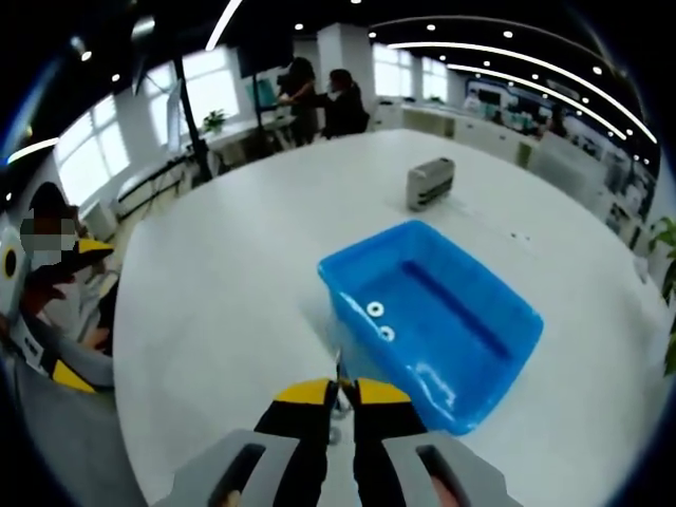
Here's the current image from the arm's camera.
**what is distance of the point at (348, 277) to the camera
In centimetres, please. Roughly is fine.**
~21 cm

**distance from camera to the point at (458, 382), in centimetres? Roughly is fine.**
~15 cm

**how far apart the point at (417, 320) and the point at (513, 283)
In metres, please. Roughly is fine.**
~0.15 m

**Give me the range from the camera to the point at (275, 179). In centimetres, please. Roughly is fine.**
~48 cm

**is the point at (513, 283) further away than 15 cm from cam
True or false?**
true

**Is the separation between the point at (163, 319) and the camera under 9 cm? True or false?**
false

